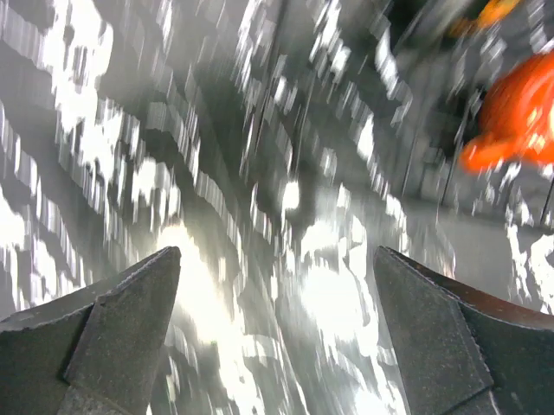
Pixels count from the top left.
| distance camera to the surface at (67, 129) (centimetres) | 28.1 |
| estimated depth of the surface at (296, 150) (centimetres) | 29.1 |
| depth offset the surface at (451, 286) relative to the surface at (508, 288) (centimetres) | -22.1 |
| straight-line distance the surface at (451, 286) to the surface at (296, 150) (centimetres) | 21.2 |
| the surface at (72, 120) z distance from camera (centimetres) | 28.0 |
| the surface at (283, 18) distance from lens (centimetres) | 27.7 |
